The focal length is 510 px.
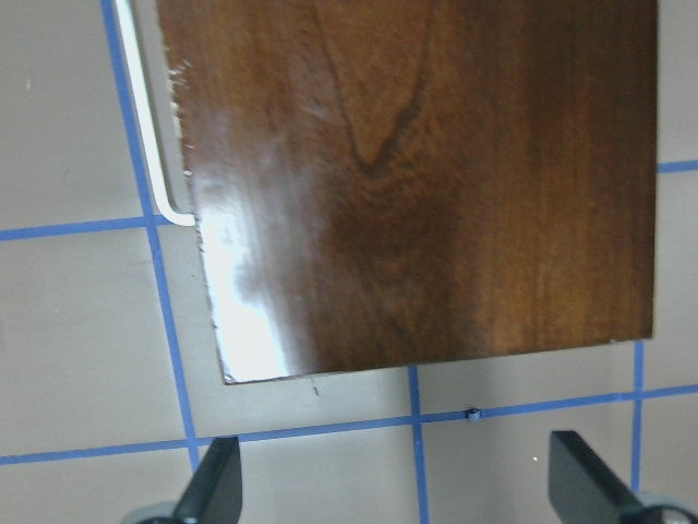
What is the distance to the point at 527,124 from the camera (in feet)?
0.910

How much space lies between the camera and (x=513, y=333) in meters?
0.305

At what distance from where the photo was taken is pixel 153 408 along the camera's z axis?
1.751 ft

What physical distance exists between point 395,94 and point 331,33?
1.79 inches

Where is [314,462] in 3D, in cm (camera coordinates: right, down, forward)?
(-4.1, 21.8, 55.6)

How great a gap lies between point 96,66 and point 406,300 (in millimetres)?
368

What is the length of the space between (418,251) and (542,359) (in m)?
0.318

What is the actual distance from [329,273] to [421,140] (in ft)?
0.295

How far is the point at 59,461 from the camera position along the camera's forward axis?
545 mm

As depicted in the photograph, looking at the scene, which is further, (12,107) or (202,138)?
(12,107)

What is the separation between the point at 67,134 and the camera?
470mm

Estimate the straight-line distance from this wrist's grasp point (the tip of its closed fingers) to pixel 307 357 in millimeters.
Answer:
147

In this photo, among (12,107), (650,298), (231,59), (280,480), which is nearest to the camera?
(231,59)

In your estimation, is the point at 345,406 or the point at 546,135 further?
the point at 345,406

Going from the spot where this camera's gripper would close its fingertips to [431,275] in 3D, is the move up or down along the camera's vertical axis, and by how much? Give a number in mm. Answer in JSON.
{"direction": "up", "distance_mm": 51}

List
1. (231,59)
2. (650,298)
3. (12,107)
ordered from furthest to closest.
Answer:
(12,107) > (650,298) > (231,59)

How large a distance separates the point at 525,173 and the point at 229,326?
19.0 cm

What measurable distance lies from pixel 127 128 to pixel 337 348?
316 millimetres

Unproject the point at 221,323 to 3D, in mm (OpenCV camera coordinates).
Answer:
(-75, 35, 293)

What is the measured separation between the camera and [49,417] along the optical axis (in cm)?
53.2

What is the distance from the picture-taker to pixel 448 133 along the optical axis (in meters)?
0.277

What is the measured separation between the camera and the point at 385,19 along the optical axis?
0.262 m

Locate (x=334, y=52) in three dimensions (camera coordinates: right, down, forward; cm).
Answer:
(-0.9, -11.0, 26.4)

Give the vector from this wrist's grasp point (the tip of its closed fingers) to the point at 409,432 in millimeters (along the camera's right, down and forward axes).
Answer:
(51, 127, 392)

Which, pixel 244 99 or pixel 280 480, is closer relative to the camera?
pixel 244 99

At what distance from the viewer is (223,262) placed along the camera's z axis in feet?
0.935

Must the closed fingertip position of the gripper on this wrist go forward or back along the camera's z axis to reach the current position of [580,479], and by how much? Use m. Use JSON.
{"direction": "back", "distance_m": 0.036}
